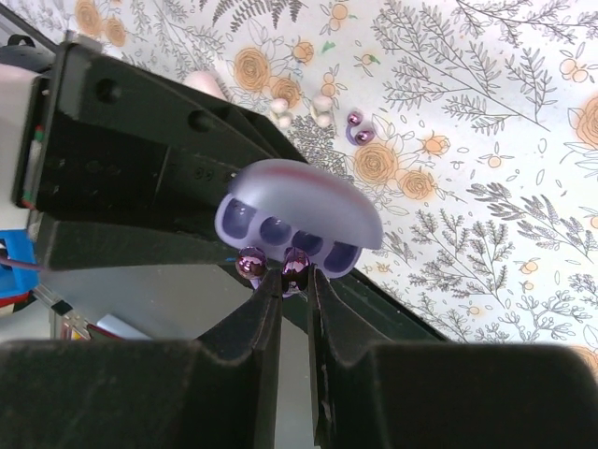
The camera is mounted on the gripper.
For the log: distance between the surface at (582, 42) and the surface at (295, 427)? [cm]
My estimate is 59.0 centimetres.
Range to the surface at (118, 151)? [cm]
It's about 14.7 centimetres away.
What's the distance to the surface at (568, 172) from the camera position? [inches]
It's about 10.8 inches away.
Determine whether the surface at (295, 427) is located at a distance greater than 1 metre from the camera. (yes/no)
no
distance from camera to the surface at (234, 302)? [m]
Looks like 0.510 metres.
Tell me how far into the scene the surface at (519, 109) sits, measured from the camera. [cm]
Approximately 27.0 centimetres.
